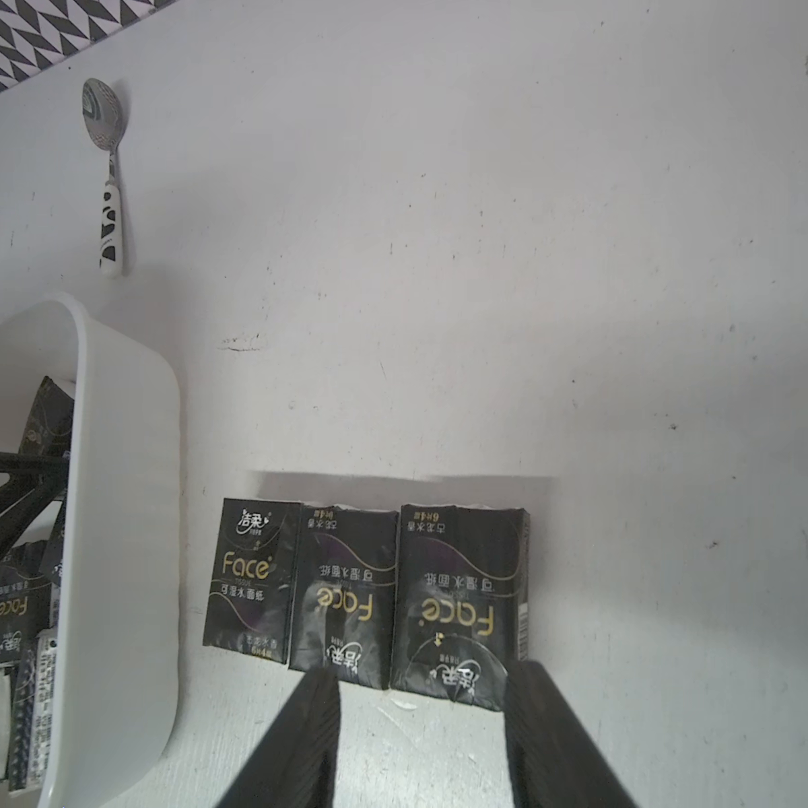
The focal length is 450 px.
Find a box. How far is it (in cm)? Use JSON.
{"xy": [464, 548], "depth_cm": 15.7}
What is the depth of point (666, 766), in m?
0.139
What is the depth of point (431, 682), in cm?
15.3
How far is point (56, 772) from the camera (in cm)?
16.4
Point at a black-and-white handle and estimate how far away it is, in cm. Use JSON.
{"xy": [110, 223], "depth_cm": 32.1}
